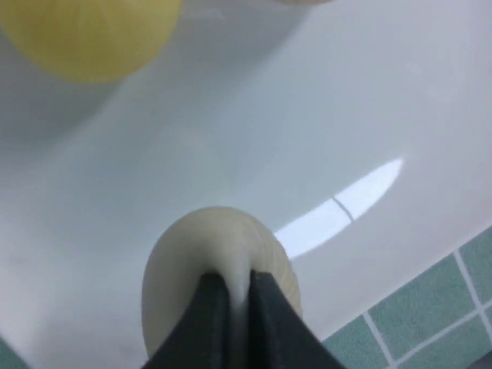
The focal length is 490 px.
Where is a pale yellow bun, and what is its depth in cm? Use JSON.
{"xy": [81, 24], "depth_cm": 12.1}
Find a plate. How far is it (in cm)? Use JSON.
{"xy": [351, 90], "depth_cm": 19.0}
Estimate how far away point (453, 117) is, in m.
0.20
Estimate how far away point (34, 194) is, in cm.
17.4
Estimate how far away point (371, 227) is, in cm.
20.2
